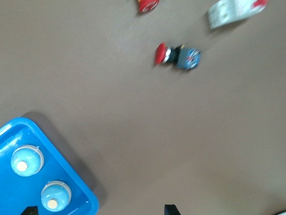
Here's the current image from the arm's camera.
> The bells at 56,197 sideways from the fingers: how far in millimetres? Use signs: + is right.
-109
> How much further along its pointing direction must the tool tip go to reach the level of the bells at 56,197 in millimetres?
264
